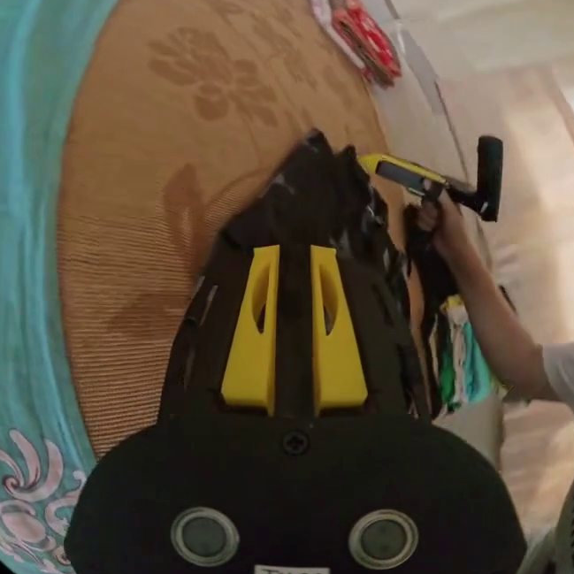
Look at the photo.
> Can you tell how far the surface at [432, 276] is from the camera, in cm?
64.9 cm.
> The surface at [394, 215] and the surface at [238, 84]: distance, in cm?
51.2 cm.
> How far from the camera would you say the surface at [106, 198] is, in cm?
12.5 cm.
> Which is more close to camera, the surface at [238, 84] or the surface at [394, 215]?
The surface at [238, 84].
